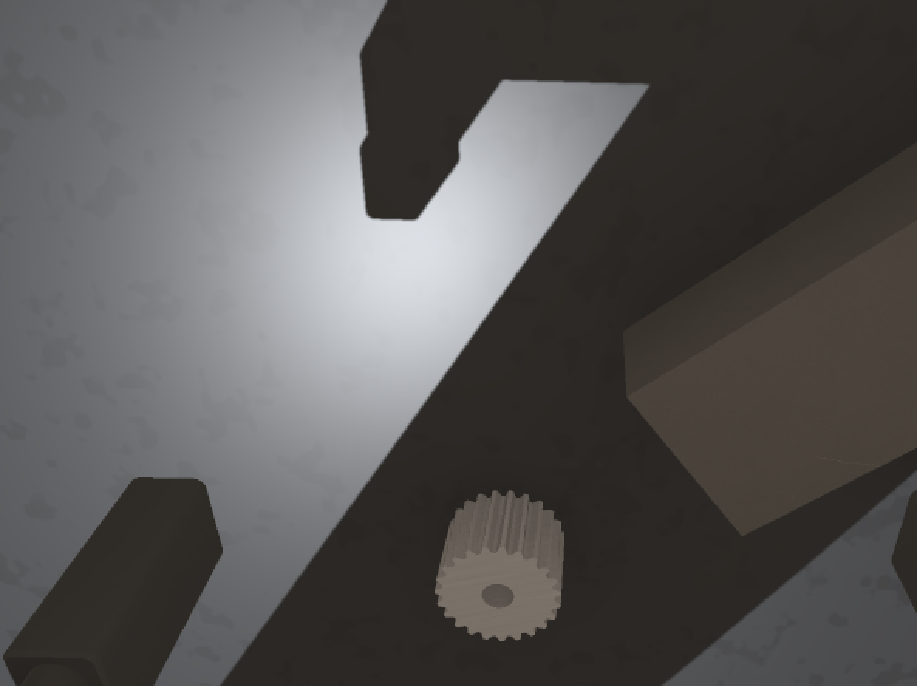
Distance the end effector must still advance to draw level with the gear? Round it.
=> 5 centimeters
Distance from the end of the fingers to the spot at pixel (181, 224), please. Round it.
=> 11 centimeters
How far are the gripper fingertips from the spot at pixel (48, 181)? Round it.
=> 14 centimeters
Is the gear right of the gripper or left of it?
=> left
